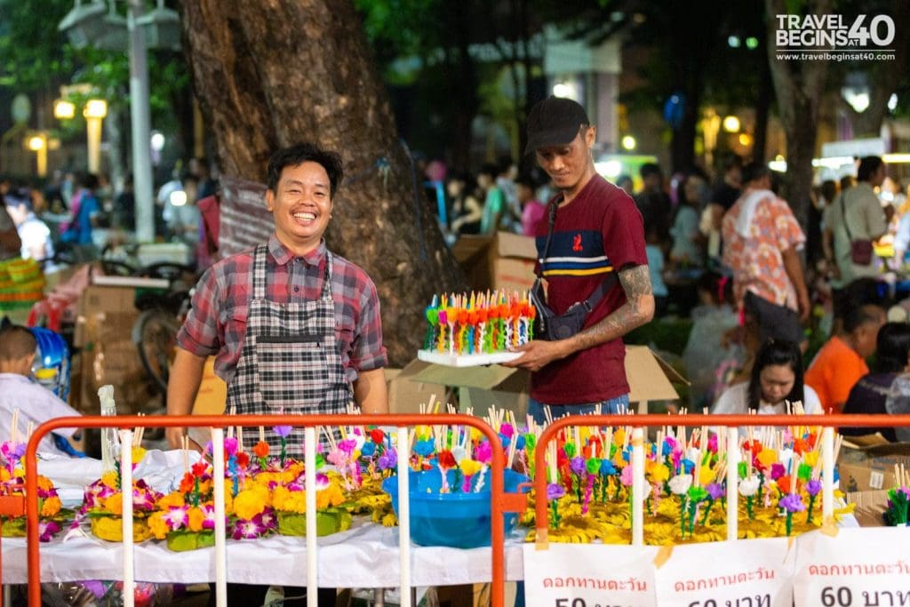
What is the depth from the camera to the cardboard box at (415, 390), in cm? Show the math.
Edge pixels: (388, 391), (448, 391)
Real span across the line of sight ≈ 31.1 cm
Span in the image = 448 - 388 = 60 px
Focal length ≈ 1420 px
Distance from the camera = focal length · real span / span in the image = 1420 · 31.1 / 60 = 736.0 cm
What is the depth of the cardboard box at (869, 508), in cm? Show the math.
Edge pixels: (846, 498), (887, 498)
Real span across the line of sight ≈ 14.1 cm
Span in the image = 887 - 846 = 41 px
Distance from the camera = focal length · real span / span in the image = 1420 · 14.1 / 41 = 488.3 cm
